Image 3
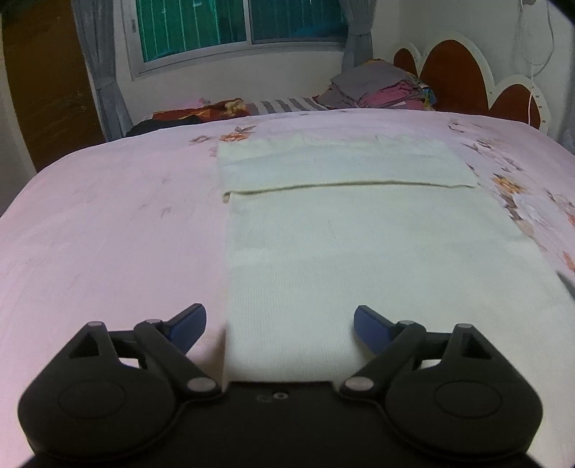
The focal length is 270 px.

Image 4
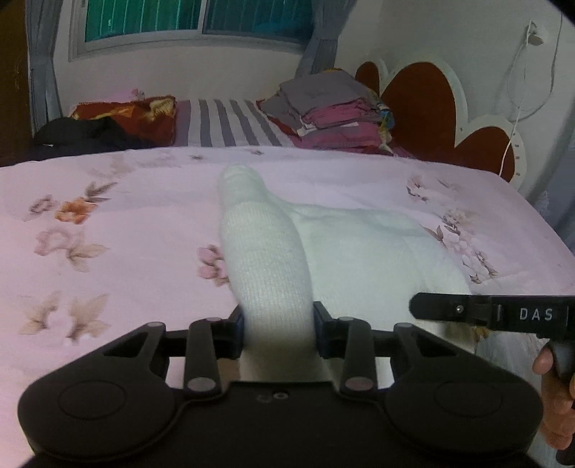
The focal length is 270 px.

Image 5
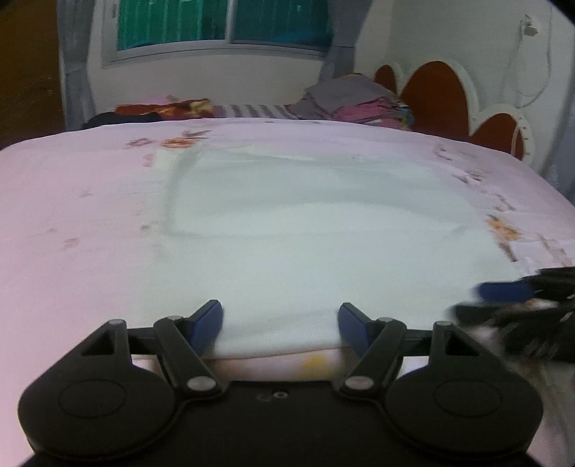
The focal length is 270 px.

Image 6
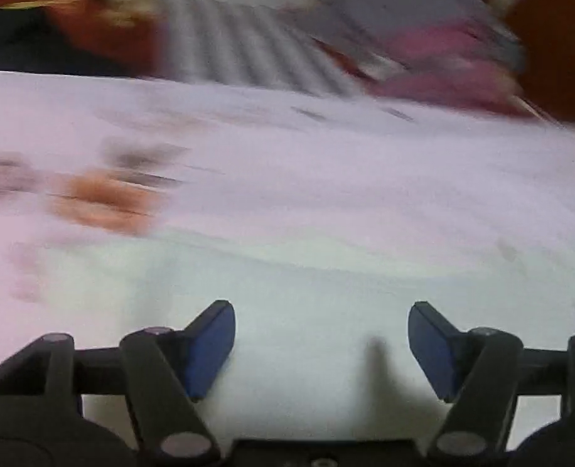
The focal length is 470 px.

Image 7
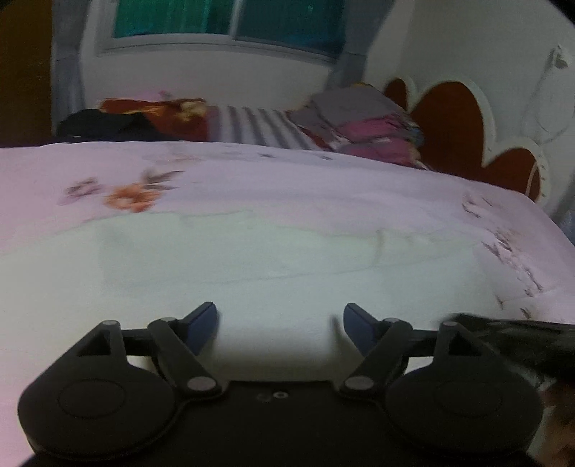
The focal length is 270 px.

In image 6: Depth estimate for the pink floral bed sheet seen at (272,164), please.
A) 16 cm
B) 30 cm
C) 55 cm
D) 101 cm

B) 30 cm

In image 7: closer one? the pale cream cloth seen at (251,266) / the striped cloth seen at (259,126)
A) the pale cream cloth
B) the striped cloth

A) the pale cream cloth

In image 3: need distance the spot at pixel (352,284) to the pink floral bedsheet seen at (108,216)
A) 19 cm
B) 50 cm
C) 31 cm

C) 31 cm

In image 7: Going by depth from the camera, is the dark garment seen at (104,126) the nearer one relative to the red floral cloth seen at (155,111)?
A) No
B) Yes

B) Yes

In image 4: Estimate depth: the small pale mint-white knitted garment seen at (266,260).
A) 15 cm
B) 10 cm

A) 15 cm

